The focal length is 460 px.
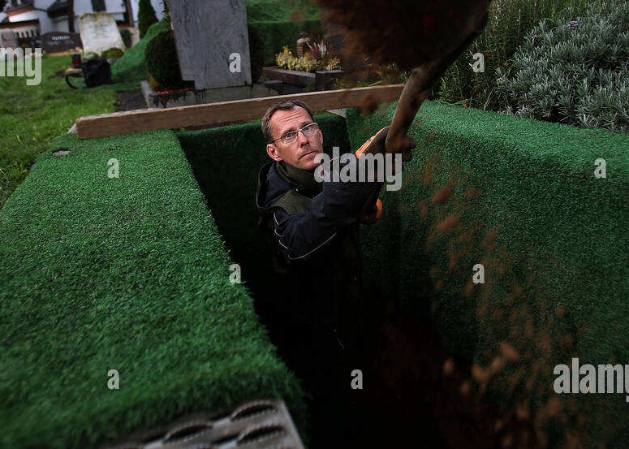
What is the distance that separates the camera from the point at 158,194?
2462 mm

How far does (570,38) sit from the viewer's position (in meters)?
3.71

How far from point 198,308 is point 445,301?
7.09 feet

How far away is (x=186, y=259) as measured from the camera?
1.76 m

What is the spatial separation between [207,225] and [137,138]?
6.55 ft

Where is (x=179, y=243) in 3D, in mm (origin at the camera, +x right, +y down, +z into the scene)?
(-526, 73, 1888)

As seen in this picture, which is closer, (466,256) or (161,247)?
(161,247)

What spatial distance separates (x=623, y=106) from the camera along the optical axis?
9.54 feet

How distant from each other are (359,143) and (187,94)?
406cm

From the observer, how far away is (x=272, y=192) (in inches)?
115

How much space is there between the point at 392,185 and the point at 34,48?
2488cm

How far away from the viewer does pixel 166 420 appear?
109 cm

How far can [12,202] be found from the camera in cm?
257

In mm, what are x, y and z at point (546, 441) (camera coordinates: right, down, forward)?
(1181, 1094, 2263)

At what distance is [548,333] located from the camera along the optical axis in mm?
2263

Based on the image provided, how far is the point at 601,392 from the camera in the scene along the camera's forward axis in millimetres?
1939

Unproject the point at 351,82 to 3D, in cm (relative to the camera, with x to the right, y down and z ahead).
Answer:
(12, -47, 149)

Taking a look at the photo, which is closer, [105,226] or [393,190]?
[105,226]

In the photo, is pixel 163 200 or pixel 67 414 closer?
pixel 67 414

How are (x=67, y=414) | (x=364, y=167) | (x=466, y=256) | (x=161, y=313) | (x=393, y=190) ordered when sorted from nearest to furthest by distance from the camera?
(x=67, y=414), (x=161, y=313), (x=364, y=167), (x=466, y=256), (x=393, y=190)

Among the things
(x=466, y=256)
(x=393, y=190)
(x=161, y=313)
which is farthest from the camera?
(x=393, y=190)

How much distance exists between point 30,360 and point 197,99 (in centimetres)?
646

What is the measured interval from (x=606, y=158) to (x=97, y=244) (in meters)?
2.30
